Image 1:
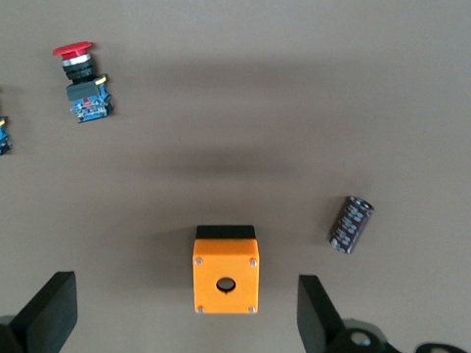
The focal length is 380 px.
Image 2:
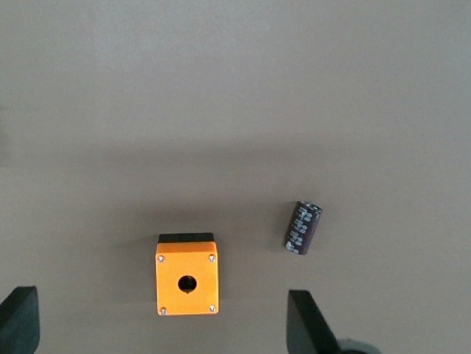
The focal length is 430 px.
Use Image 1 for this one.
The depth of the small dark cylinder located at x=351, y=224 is 43.6 cm.
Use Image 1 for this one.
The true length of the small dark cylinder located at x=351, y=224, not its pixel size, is 6.7 cm.
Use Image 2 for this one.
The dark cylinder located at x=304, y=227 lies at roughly 52.7 cm from the camera.
